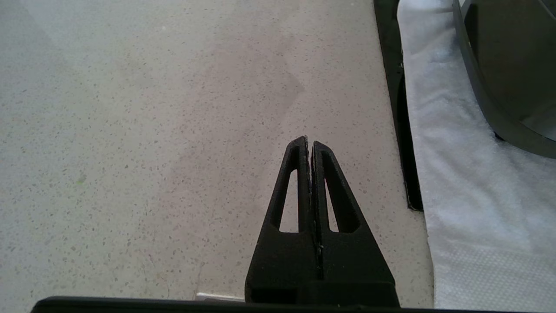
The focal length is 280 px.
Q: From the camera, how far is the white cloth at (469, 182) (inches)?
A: 12.2
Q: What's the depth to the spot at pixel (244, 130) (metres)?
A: 0.351
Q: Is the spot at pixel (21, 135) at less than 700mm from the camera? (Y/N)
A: Y
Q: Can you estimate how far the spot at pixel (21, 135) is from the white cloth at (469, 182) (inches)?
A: 20.7
